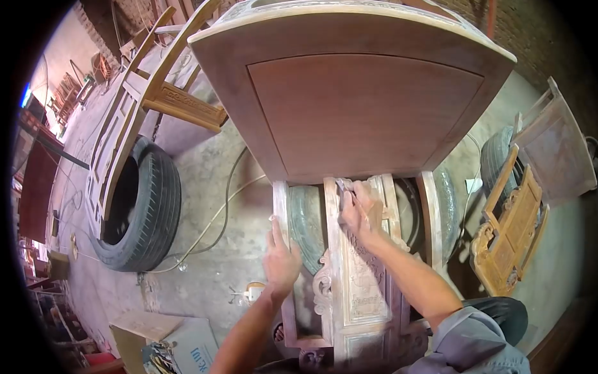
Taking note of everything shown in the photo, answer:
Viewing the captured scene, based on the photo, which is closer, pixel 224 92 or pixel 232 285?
pixel 224 92

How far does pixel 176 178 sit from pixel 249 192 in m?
0.33

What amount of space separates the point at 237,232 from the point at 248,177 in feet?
0.68

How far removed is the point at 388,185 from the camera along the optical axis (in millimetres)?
450

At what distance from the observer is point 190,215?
0.70m

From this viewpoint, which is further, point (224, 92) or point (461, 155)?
point (461, 155)

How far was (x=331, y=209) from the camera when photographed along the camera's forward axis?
17.65 inches

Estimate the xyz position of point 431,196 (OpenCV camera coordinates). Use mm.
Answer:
(337, 24, 421)

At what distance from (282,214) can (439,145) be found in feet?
1.29

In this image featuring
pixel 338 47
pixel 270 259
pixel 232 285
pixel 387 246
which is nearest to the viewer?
pixel 338 47

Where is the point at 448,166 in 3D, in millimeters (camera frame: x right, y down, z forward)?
(651, -93, 678)

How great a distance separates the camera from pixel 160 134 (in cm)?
85.0

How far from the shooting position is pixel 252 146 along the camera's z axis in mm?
344

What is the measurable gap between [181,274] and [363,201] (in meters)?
0.73

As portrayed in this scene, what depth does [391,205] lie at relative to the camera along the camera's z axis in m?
0.43

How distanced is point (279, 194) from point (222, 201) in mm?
331

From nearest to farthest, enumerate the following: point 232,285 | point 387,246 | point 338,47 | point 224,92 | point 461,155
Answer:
point 338,47 → point 224,92 → point 387,246 → point 232,285 → point 461,155

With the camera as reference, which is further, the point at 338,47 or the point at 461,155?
the point at 461,155

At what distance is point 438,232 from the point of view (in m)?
0.40

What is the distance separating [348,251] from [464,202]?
0.63 m

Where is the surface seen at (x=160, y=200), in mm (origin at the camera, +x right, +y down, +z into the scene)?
(-490, 44, 569)

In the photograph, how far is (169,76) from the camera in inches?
36.96

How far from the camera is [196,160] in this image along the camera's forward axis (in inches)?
30.41
